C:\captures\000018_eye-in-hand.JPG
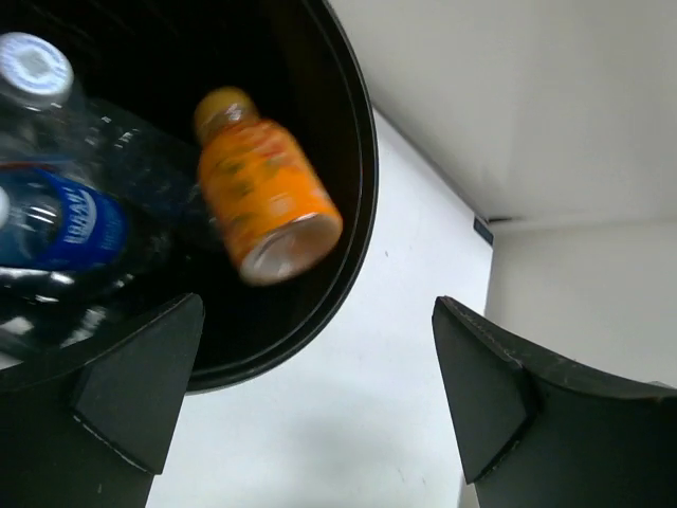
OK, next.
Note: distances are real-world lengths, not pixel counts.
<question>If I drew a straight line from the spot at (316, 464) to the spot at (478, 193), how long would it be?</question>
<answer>They're about 0.643 m apart.</answer>
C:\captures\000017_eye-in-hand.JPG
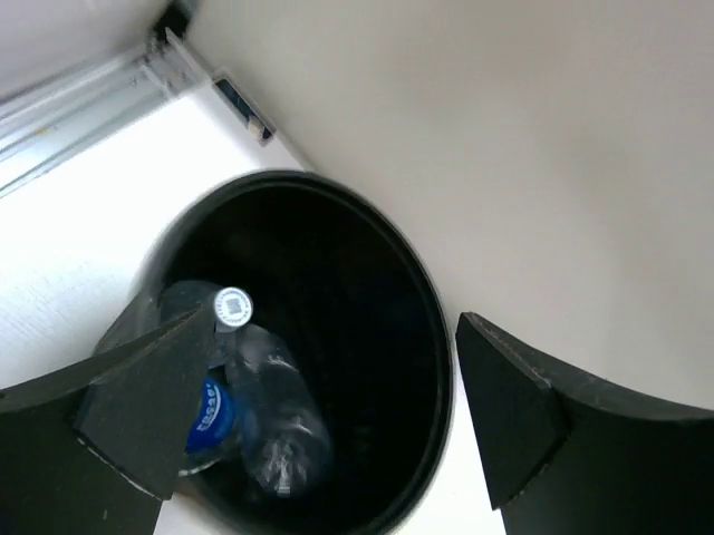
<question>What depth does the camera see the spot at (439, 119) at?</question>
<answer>Roughly 0.551 m from the viewpoint.</answer>
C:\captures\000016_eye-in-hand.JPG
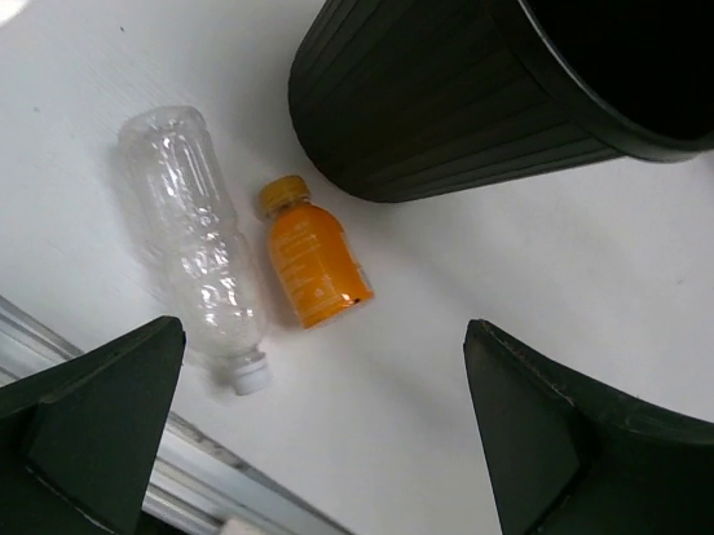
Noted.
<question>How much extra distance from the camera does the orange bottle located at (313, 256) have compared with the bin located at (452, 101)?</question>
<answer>My estimate is 0.108 m.</answer>
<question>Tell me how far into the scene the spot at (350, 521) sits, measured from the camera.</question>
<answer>0.436 m or so.</answer>
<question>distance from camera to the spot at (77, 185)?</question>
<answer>Maybe 0.360 m.</answer>
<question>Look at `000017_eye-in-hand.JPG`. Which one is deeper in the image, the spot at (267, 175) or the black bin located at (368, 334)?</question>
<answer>I'd go with the black bin located at (368, 334).</answer>
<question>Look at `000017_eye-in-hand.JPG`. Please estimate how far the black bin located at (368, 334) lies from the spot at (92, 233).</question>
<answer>The distance is about 0.307 m.</answer>
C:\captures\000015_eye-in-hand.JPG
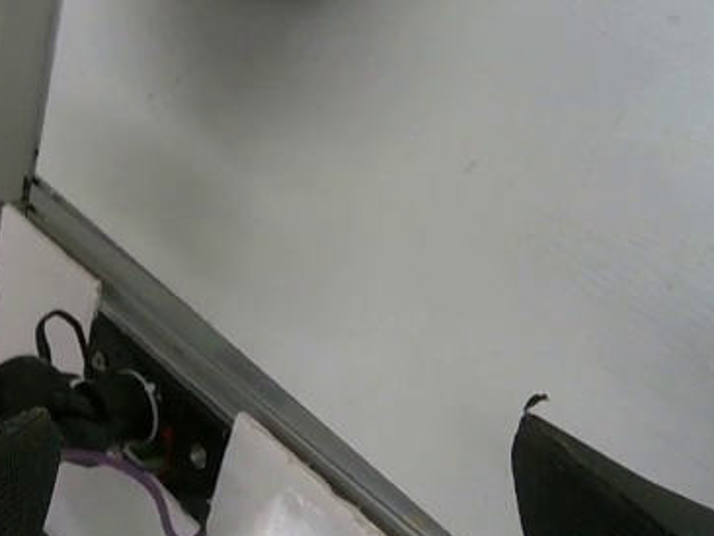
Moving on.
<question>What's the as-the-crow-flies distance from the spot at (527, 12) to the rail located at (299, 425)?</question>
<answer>Around 0.305 m.</answer>
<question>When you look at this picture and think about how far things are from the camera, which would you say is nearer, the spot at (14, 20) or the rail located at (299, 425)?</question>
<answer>The rail located at (299, 425), it seems.</answer>
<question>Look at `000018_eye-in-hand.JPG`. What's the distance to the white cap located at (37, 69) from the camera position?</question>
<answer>It's 0.196 m away.</answer>
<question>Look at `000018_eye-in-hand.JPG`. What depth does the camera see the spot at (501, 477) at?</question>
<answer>It's 0.088 m away.</answer>
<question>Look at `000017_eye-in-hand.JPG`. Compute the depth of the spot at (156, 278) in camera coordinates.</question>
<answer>It's about 0.219 m away.</answer>
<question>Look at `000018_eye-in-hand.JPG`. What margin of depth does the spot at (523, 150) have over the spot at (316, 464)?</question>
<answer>Around 0.161 m deeper.</answer>
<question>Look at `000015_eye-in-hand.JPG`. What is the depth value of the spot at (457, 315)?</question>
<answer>Roughly 0.449 m from the viewpoint.</answer>
